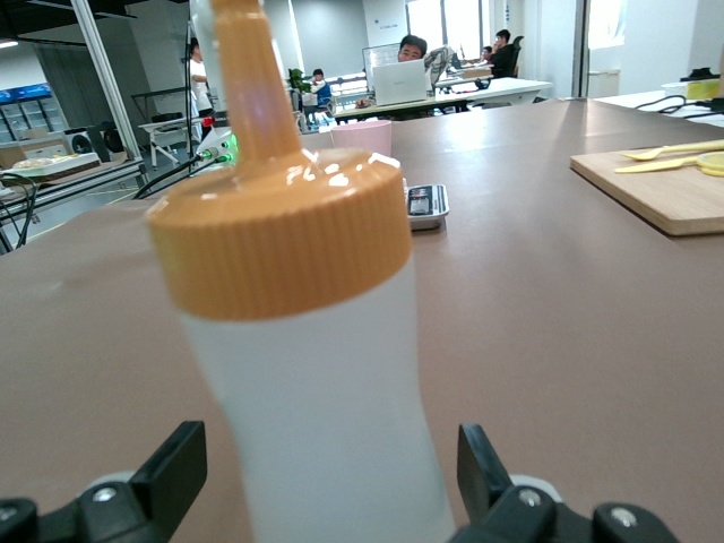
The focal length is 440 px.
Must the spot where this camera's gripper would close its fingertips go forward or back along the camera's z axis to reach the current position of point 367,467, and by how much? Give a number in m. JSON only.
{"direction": "back", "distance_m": 0.047}

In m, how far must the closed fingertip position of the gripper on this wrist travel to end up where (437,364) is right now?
0.130

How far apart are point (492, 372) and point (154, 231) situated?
23.4 cm

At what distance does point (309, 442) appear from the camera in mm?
105

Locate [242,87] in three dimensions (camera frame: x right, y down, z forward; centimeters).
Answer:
(-2.1, -3.3, 7.7)

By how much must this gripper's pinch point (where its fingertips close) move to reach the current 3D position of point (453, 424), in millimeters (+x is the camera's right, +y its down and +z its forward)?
(58, 21, 68)

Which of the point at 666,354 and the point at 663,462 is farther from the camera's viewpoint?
the point at 666,354

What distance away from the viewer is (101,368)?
335 millimetres

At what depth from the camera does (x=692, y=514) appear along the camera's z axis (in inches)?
6.75

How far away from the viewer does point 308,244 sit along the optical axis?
6.9cm

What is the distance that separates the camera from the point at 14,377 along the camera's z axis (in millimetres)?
340

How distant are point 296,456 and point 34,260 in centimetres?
69.8

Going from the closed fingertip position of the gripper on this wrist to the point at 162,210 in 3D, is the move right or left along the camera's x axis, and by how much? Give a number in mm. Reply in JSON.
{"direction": "left", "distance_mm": 23}

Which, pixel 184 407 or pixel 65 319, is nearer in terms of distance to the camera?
pixel 184 407

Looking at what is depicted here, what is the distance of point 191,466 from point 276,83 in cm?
11.9

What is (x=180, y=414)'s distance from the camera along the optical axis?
0.271 meters

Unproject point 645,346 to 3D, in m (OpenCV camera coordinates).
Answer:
(0.173, 0.045, 0.268)

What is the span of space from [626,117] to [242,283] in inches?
49.99

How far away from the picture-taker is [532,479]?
19.2 centimetres

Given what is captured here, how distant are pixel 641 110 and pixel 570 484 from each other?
1250 mm

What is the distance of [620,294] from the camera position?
327 millimetres

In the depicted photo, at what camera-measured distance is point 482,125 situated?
1286 millimetres

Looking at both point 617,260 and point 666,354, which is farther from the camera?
point 617,260

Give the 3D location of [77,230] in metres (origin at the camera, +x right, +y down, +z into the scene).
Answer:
(-0.510, -0.077, 0.770)

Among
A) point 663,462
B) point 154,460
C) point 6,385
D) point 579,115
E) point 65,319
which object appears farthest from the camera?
point 579,115

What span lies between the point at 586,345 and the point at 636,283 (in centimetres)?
10.2

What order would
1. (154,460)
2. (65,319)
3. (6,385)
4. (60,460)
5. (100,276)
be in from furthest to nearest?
(100,276) → (65,319) → (6,385) → (60,460) → (154,460)
